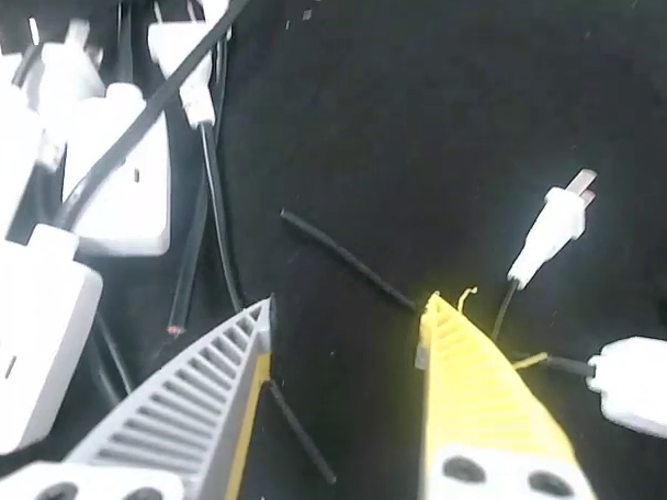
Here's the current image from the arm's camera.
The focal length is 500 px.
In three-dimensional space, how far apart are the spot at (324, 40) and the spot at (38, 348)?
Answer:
~0.165 meters
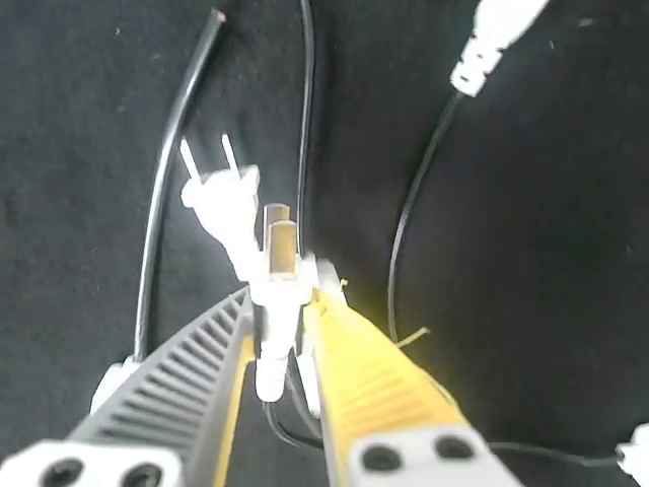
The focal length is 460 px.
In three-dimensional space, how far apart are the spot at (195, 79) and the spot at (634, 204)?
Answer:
~0.152 meters
